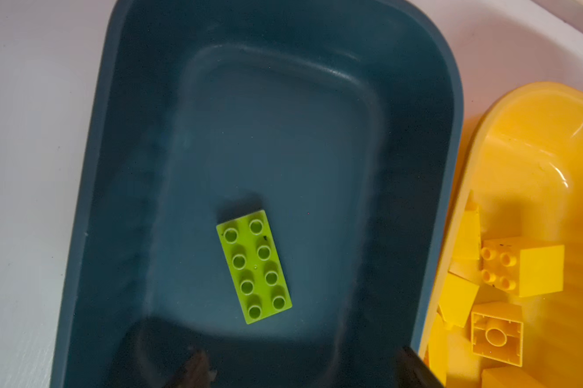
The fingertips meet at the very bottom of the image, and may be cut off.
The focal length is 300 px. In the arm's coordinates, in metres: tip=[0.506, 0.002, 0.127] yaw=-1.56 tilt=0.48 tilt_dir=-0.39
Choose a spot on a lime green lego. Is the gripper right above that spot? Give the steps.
Lime green lego: at (254, 266)
Going straight down, the gripper lands at: (264, 281)
Error right in the image ≈ -0.006 m
Error up in the image ≈ 0.009 m
Image right, in the arm's axes = (cos(yaw), sin(yaw)) = (cos(-1.56), sin(-1.56)) = (0.011, -1.000)
Image up, in the arm's axes = (-sin(yaw), cos(yaw)) = (1.000, 0.011)
Move = error right * image right + error up * image up = -0.006 * (0.011, -1.000) + 0.009 * (1.000, 0.011) = (0.009, 0.006) m
New position = tip + move = (0.506, 0.002) + (0.009, 0.006) = (0.515, 0.008) m
Distance to move = sqrt(0.009^2 + 0.006^2) = 0.011 m
Lined up (within 0.02 m)? 0.011 < 0.02, so yes
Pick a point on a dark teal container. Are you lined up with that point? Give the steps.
Dark teal container: at (110, 170)
Going straight down, the gripper lands at: (264, 281)
Error right in the image ≈ -0.072 m
Error up in the image ≈ 0.063 m
Image right, in the arm's axes = (cos(yaw), sin(yaw)) = (cos(-1.56), sin(-1.56)) = (0.011, -1.000)
Image up, in the arm's axes = (-sin(yaw), cos(yaw)) = (1.000, 0.011)
Move = error right * image right + error up * image up = -0.072 * (0.011, -1.000) + 0.063 * (1.000, 0.011) = (0.062, 0.073) m
New position = tip + move = (0.506, 0.002) + (0.062, 0.073) = (0.568, 0.075) m
Distance to move = sqrt(0.062^2 + 0.073^2) = 0.096 m
Lined up (within 0.02 m)? 0.096 >= 0.02, so no
